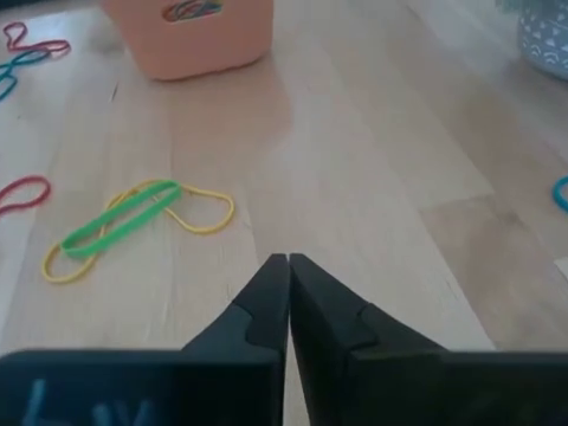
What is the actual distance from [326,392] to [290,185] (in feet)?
0.591

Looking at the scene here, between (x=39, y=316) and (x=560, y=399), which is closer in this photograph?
(x=560, y=399)

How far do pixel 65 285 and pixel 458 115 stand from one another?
275mm

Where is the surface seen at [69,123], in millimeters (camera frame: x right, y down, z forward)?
(-182, -76, 311)

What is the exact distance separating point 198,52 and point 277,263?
0.897 feet

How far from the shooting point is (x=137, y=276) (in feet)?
0.682

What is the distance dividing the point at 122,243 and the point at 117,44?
0.909 feet

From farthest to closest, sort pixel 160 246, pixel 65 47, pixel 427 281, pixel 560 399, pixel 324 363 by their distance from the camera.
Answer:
pixel 65 47 > pixel 160 246 > pixel 427 281 > pixel 324 363 > pixel 560 399

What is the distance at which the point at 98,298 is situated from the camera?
0.200 meters

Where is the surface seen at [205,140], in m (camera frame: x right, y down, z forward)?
(-0.059, -0.054, 0.282)

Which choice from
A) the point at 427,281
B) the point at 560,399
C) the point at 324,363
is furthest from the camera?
the point at 427,281

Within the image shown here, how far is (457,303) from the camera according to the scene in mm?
187

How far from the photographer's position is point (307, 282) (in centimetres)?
8.5

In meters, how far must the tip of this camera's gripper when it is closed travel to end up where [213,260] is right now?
0.110

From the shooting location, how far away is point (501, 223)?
8.45 inches

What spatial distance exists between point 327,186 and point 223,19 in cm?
16.6

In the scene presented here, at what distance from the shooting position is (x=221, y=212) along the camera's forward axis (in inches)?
9.23

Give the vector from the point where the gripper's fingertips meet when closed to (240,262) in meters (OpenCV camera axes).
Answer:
(-0.026, 0.008, 0.100)

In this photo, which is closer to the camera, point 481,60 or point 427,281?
point 427,281

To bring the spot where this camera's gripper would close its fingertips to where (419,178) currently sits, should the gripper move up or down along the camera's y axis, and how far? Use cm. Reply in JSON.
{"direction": "up", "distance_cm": 4.0}

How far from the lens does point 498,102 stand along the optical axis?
0.282 metres

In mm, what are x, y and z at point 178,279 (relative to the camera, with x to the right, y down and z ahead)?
(-58, 36, 205)

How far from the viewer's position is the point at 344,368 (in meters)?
0.062

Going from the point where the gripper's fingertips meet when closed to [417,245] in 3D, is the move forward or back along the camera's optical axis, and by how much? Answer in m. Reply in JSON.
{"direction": "forward", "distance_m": 0.100}

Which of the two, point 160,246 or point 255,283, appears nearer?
point 255,283

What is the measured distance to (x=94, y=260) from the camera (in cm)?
21.7

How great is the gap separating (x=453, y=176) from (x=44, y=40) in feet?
1.509
